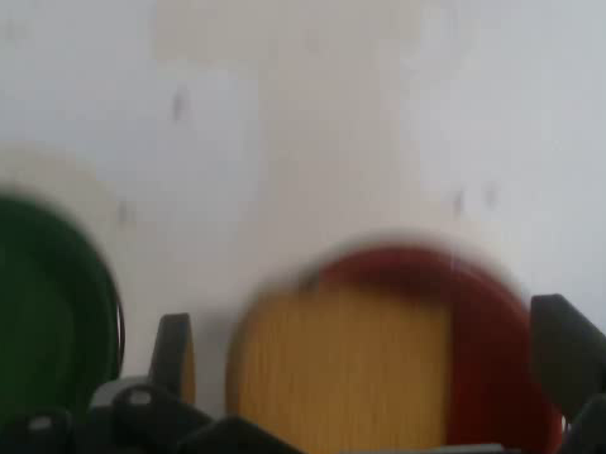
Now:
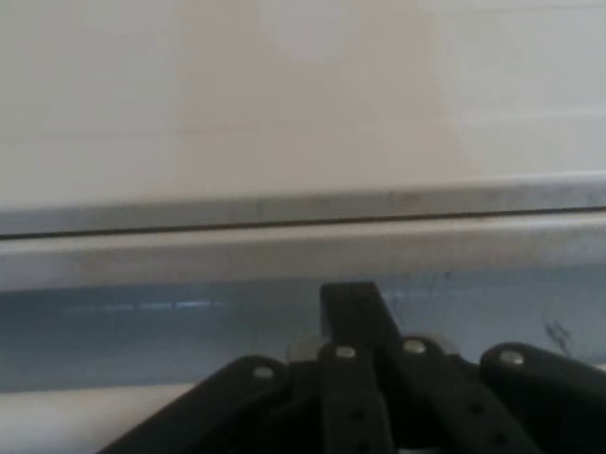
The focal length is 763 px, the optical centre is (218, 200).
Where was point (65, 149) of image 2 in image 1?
out of view
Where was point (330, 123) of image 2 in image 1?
out of view
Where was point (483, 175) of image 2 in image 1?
out of view
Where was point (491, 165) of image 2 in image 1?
out of view
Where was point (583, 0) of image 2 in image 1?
out of view
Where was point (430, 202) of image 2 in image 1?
out of view
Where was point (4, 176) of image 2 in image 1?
out of view
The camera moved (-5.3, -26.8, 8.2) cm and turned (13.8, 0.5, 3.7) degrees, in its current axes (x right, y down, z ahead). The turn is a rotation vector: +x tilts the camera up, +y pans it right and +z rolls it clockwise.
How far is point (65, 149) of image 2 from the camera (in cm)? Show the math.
Same point in image 1: out of view, so can't triangulate
Depth: about 20.0 cm
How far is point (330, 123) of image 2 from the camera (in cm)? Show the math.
Same point in image 1: out of view, so can't triangulate
Depth: about 20.1 cm
